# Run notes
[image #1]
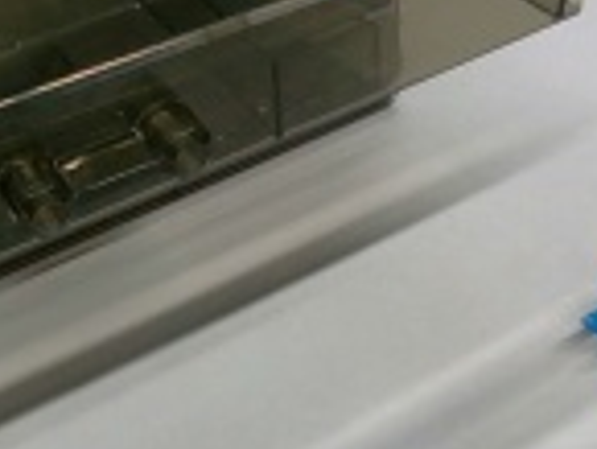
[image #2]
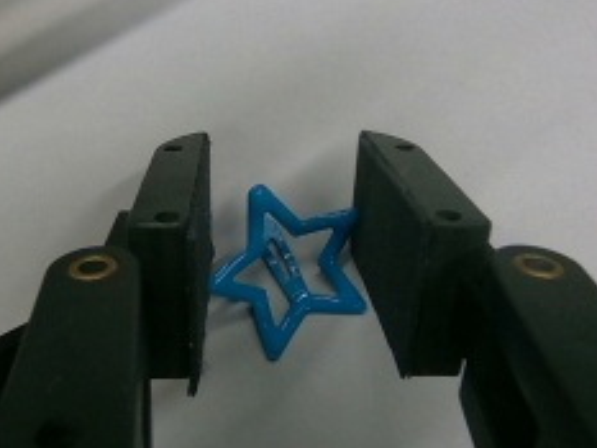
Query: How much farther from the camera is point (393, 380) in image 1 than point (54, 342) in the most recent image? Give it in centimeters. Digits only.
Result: 15.7
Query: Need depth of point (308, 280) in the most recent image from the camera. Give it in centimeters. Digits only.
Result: 11.1
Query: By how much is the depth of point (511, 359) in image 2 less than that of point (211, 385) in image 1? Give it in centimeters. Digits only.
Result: 15.1
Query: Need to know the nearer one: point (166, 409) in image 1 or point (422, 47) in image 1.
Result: point (422, 47) in image 1
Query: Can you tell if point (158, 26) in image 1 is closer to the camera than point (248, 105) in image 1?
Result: No.
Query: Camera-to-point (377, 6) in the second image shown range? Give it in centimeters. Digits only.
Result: 13.2
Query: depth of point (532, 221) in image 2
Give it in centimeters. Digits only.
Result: 11.9
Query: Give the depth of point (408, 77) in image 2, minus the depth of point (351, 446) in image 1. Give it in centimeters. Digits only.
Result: -7.6
